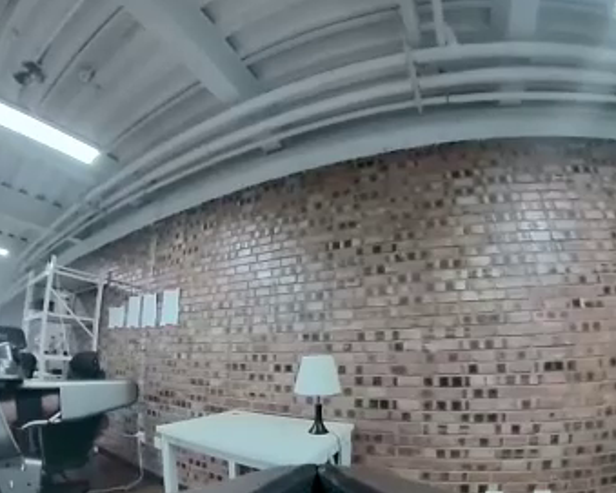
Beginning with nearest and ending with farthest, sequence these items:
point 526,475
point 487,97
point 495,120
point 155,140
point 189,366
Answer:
1. point 526,475
2. point 487,97
3. point 495,120
4. point 189,366
5. point 155,140

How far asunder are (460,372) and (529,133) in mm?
1461

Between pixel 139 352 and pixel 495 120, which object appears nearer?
pixel 495 120

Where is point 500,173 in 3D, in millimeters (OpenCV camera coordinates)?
(1066, -463, 1399)

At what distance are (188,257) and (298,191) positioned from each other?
102.6 centimetres

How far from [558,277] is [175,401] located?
2.553 meters

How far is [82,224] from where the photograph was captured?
2.818 metres

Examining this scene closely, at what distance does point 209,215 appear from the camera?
2194 mm

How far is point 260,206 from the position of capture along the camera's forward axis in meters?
1.992

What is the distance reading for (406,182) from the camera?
1.605m

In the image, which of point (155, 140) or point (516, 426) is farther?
point (155, 140)

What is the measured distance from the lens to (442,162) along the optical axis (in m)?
1.562

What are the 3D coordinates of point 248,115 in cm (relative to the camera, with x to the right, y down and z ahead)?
(-41.1, -92.7, 191.9)

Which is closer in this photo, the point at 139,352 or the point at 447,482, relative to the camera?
the point at 447,482

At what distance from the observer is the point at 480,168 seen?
145.7 cm

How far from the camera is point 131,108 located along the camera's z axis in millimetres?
1977

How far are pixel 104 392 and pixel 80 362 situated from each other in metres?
2.124

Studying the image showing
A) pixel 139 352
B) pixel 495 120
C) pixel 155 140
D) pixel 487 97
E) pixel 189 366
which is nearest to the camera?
pixel 487 97

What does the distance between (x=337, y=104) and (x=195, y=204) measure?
55.44 inches

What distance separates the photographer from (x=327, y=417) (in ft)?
4.114

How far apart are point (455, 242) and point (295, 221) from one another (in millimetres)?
974

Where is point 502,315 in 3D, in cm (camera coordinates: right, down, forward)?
(94.4, 28.6, 112.7)

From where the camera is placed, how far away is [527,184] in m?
1.314
